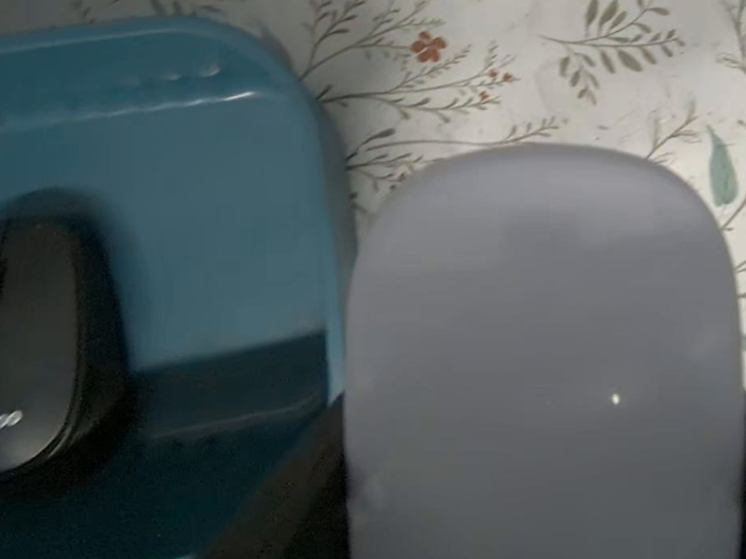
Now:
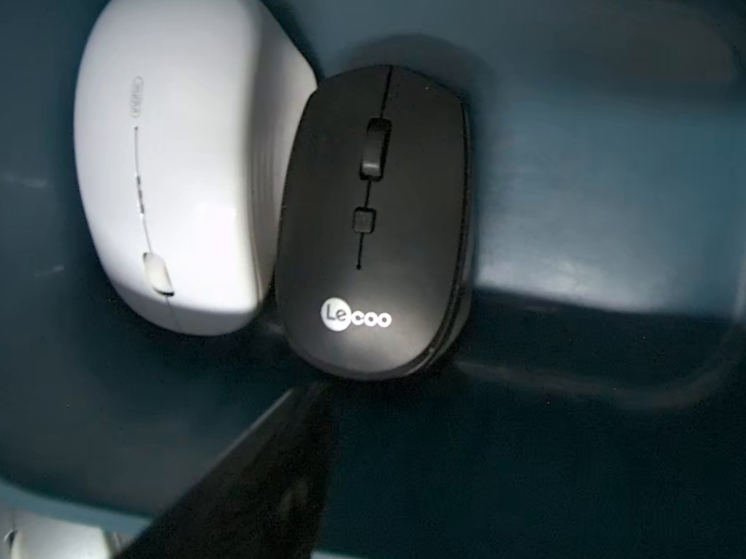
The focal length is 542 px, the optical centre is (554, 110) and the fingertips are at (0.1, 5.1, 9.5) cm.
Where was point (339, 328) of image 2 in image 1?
out of view
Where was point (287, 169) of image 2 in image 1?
out of view
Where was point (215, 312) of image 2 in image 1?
out of view
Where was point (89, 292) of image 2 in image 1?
out of view
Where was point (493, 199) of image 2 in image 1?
[134, 299]
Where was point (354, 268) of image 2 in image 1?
out of view
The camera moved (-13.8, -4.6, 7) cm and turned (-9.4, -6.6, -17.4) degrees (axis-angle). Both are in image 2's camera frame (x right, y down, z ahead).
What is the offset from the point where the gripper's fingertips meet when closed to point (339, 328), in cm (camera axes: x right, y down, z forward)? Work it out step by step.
Same point in image 1: out of view, so can't triangulate
Depth ≈ 15.8 cm
Right of the camera ≈ -6.3 cm
Down from the camera ≈ 5.9 cm
Offset = (right, down, depth) - fingertips = (-6.3, 5.9, 15.8) - (0.1, 5.1, 9.5) = (-6.4, 0.8, 6.3) cm
Between the fingers? no
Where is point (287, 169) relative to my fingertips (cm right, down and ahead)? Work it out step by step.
Same point in image 1: out of view, so can't triangulate
Depth ≈ 16.5 cm
Right of the camera = (x - centre x) * depth / focal length = (287 - 554) * 16.5 / 542 = -8.1 cm
Down from the camera = (y - centre y) * depth / focal length = (169 - 110) * 16.5 / 542 = 1.8 cm
Offset = (right, down, depth) - fingertips = (-8.1, 1.8, 16.5) - (0.1, 5.1, 9.5) = (-8.2, -3.3, 7.0) cm
Between the fingers? no
